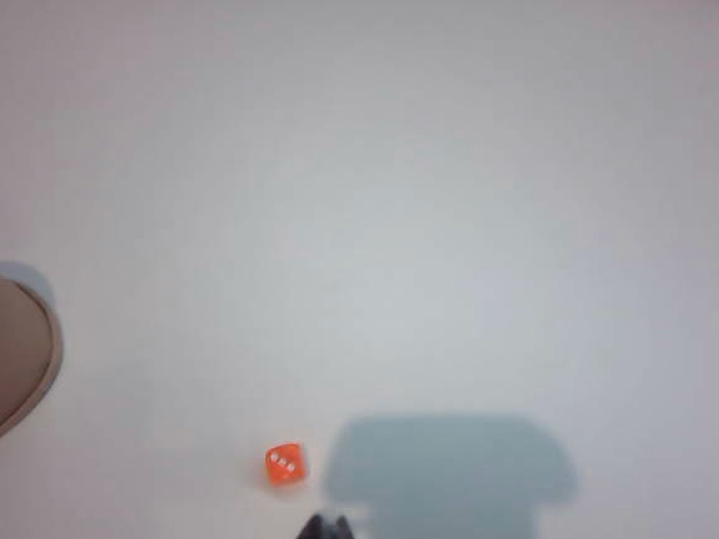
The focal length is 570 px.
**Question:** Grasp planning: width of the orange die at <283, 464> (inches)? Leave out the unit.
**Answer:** 0.5

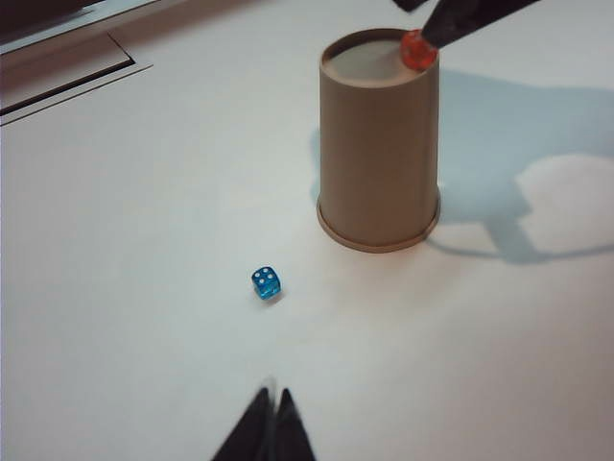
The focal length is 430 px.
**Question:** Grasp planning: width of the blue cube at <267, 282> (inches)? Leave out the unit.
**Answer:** 0.5

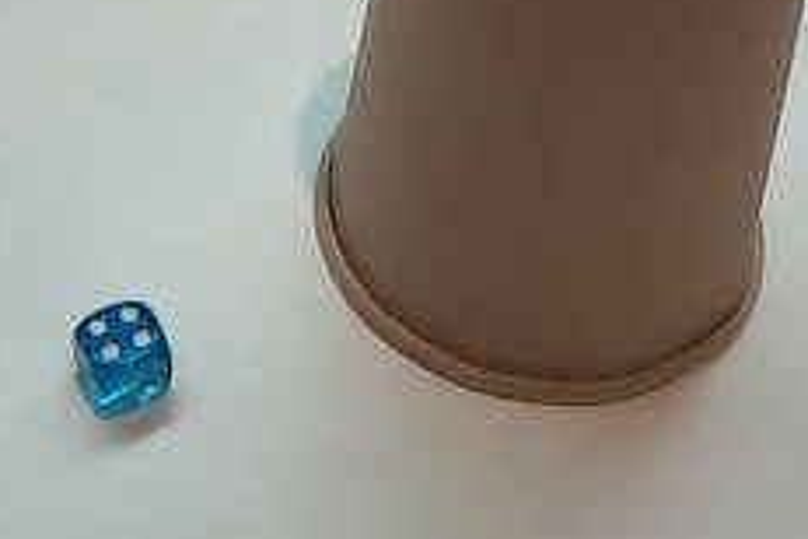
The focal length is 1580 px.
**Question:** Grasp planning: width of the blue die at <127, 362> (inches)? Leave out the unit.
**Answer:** 0.5

